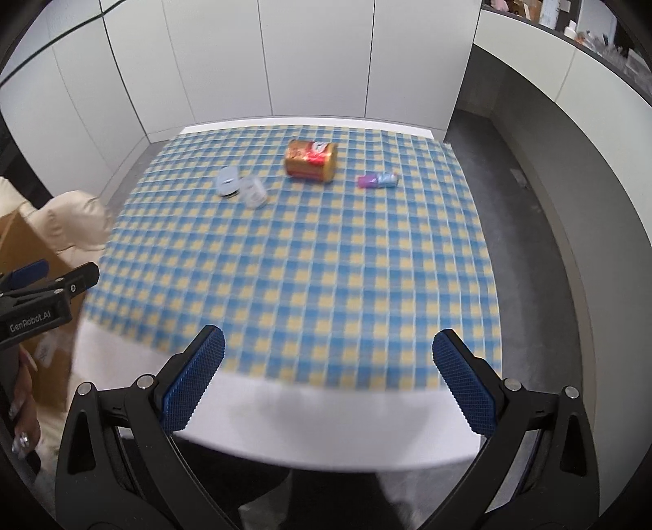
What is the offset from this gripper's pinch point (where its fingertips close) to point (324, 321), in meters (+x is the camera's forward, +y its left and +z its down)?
(0.130, 0.004, 0.029)

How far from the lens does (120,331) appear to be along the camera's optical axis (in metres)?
0.241

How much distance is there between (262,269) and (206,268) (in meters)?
0.074

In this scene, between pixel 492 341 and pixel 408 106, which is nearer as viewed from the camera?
pixel 492 341

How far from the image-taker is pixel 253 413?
211 millimetres

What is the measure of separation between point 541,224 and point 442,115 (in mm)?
748

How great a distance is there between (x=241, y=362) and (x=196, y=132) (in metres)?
0.480

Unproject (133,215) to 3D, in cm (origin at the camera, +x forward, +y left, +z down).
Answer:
(33.6, 33.2, -7.4)

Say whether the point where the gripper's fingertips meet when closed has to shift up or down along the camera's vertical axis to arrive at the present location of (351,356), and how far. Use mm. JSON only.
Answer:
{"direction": "down", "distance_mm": 62}

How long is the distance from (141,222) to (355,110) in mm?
1114

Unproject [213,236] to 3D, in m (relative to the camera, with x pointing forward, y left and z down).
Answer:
(0.312, 0.151, -0.030)

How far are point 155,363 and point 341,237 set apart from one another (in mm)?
278

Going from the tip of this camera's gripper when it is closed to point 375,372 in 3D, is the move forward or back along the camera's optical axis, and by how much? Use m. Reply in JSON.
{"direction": "forward", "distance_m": 0.104}

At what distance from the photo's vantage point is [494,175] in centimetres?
106.4

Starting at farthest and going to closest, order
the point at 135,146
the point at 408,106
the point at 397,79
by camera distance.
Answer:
the point at 135,146 → the point at 408,106 → the point at 397,79

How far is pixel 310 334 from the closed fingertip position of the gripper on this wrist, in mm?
131

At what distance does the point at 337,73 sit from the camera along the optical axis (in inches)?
36.14

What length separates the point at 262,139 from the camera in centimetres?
41.7

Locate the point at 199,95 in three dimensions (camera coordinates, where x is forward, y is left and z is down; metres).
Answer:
(0.992, 0.668, -0.855)

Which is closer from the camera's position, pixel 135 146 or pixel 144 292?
pixel 144 292

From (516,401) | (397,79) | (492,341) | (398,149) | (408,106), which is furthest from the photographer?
(408,106)

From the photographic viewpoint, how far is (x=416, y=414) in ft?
0.687

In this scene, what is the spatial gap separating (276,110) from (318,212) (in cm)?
107.2

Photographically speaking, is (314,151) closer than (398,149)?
Yes

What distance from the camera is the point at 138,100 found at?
93.3cm

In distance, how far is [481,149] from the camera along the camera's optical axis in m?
1.169

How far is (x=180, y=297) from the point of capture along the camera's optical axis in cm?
27.0
